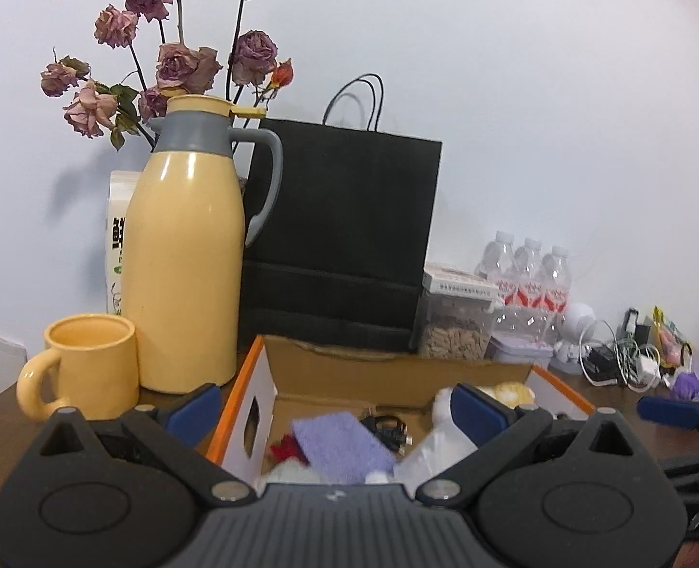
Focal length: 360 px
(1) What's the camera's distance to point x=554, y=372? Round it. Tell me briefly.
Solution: 0.57 metres.
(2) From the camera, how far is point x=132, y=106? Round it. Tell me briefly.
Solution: Roughly 0.39 metres.
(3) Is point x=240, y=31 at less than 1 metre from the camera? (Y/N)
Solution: Y
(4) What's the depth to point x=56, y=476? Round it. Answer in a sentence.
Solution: It's roughly 0.05 metres from the lens.
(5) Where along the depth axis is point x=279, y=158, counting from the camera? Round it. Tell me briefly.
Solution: Estimated at 0.35 metres.
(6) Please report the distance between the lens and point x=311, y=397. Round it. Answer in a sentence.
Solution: It's 0.37 metres away.
